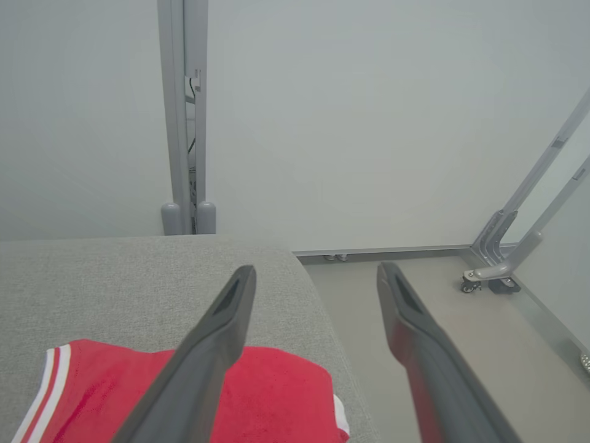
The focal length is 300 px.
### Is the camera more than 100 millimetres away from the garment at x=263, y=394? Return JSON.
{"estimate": true}

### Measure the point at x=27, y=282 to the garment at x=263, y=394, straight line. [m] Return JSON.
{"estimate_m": 0.255}

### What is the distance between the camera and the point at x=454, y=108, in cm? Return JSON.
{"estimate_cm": 66.7}

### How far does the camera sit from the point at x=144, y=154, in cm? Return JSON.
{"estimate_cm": 57.7}

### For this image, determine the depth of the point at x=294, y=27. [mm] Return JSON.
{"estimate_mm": 496}

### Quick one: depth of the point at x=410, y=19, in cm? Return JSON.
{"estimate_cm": 52.0}

